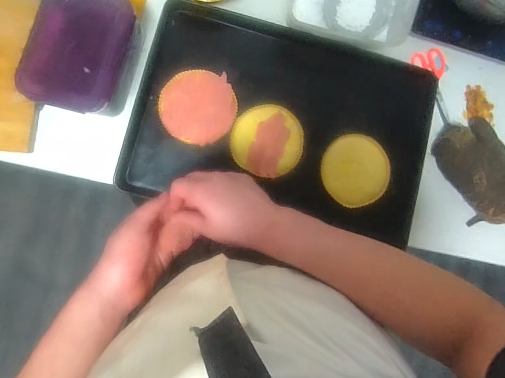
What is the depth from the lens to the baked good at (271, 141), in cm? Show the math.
Edges: (229, 141), (304, 141)
Real span parallel to the image plane ≈ 15.3 cm
Span in the image = 304 − 229 = 75 px
Focal length ≈ 310 px
Distance = focal length × real span / span in the image = 310 × 15.3 / 75 = 63.2 cm
